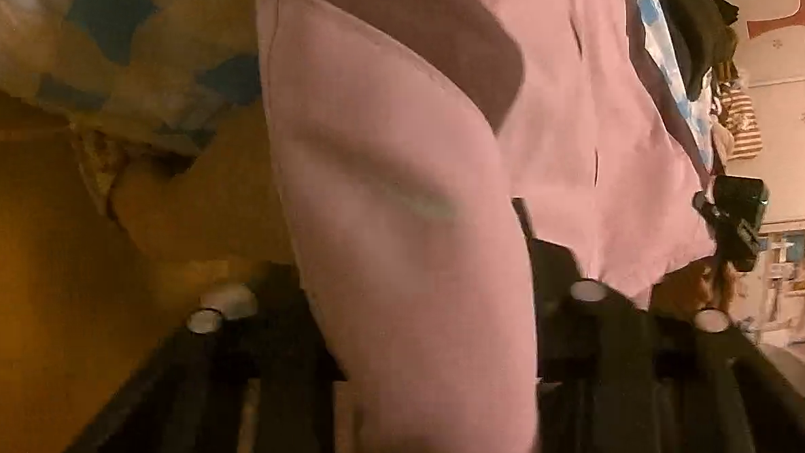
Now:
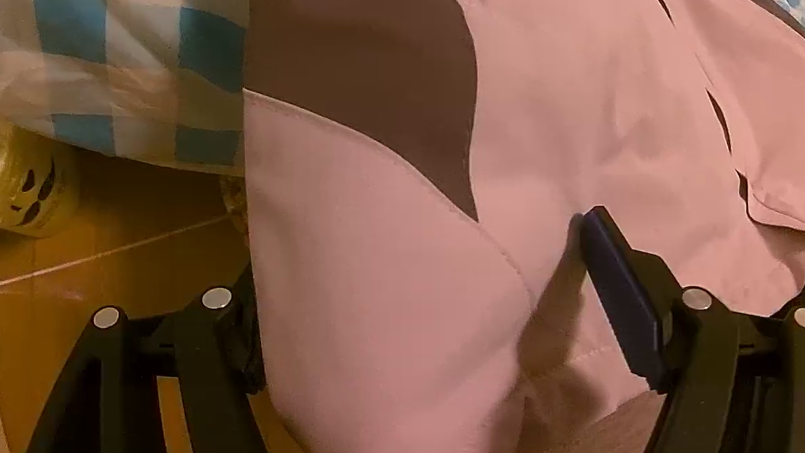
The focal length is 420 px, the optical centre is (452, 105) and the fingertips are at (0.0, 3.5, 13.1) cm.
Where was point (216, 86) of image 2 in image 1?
[101, 50]
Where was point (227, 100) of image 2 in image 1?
[108, 67]
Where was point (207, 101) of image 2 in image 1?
[85, 61]
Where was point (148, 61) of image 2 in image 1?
[27, 3]
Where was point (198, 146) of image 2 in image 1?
[62, 96]
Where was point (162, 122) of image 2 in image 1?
[26, 65]
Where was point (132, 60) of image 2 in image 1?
out of view
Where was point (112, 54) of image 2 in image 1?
out of view
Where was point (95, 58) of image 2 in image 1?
out of view
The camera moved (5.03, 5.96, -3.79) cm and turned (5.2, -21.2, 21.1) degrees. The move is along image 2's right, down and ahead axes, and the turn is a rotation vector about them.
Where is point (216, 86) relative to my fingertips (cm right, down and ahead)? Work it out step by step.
Same point in image 1: (101, 50)
Lens distortion: too large to triangulate
Estimated depth ~ 26.2 cm
Right of the camera ~ -16.6 cm
Down from the camera ~ -1.4 cm
Offset = (right, down, depth) - fingertips = (-16.6, -1.4, 26.2) - (0.0, 3.5, 13.1) = (-16.6, -4.9, 13.1) cm
Between the fingers? no
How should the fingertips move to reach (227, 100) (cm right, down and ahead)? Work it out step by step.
Same point in image 1: (108, 67)
Lens distortion: too large to triangulate
Estimated depth ~ 27.6 cm
Right of the camera ~ -16.5 cm
Down from the camera ~ -0.4 cm
Offset = (right, down, depth) - fingertips = (-16.5, -0.4, 27.6) - (0.0, 3.5, 13.1) = (-16.5, -3.9, 14.5) cm
Between the fingers? no
